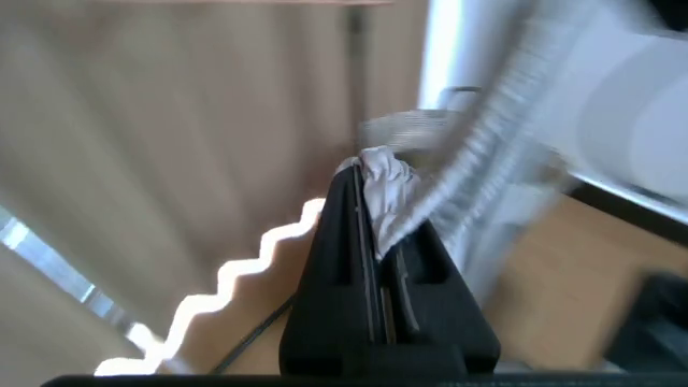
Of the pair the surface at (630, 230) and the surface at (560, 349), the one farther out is the surface at (630, 230).
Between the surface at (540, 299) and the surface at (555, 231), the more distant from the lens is the surface at (555, 231).
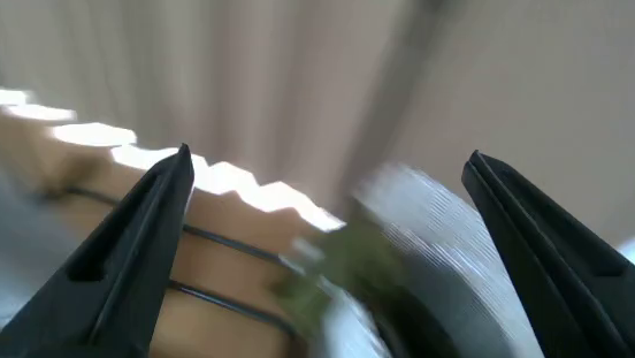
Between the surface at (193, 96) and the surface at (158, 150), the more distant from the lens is the surface at (158, 150).
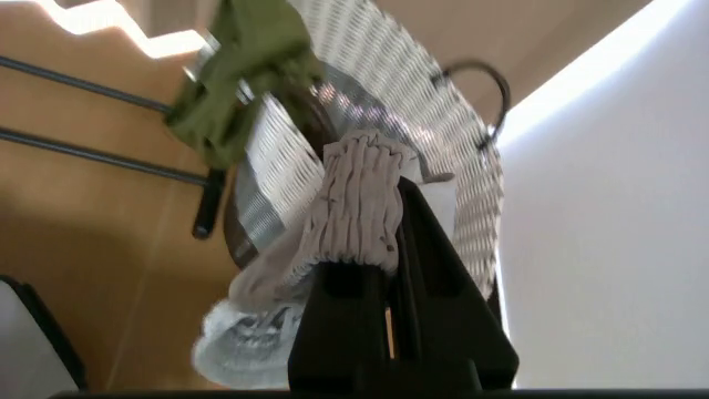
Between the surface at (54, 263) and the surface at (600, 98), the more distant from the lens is the surface at (600, 98).
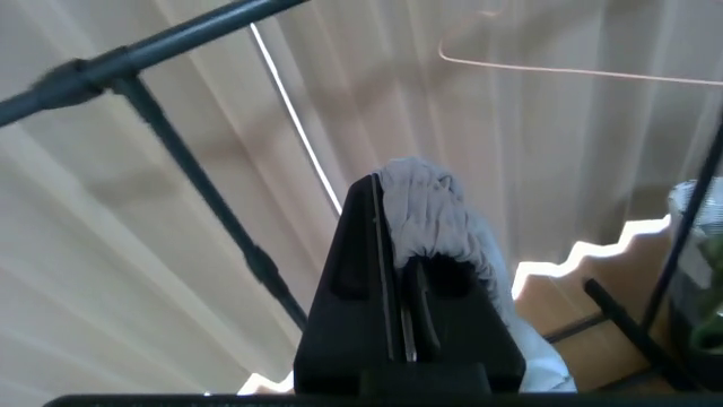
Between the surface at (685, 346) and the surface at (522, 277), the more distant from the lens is the surface at (522, 277).
